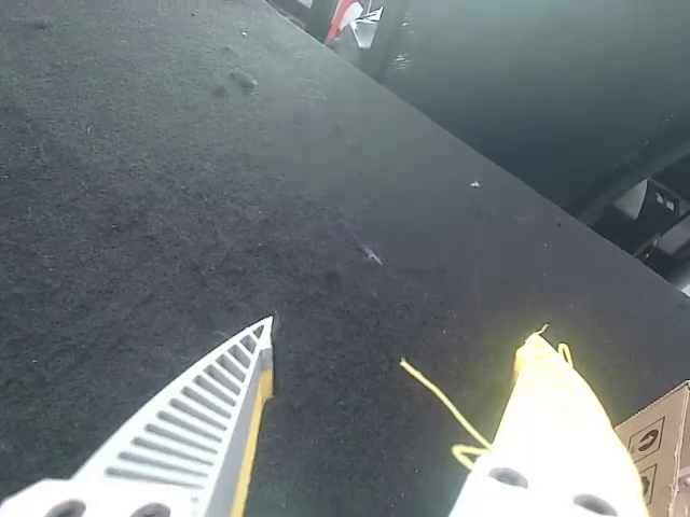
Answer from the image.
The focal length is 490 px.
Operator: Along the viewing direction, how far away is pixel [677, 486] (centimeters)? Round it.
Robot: Around 18 cm
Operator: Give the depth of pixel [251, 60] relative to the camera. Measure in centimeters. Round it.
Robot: Around 41 cm
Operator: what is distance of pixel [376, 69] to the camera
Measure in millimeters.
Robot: Around 698 mm
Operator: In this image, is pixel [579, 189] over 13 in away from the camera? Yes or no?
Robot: Yes
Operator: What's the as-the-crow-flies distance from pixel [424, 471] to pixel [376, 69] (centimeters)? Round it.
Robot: Around 60 cm
